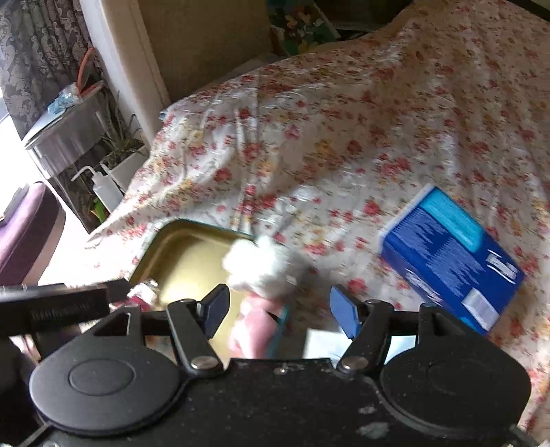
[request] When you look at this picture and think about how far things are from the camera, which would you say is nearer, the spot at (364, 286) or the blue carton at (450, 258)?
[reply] The blue carton at (450, 258) is nearer.
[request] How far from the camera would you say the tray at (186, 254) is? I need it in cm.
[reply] 33.9 cm, roughly.
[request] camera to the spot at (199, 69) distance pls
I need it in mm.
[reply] 474 mm, roughly.
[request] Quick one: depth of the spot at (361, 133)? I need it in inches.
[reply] 15.6 in, roughly.
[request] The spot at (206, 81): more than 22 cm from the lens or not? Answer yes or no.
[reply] Yes.
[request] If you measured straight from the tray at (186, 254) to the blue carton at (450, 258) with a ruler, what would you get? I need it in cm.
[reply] I get 32.5 cm.
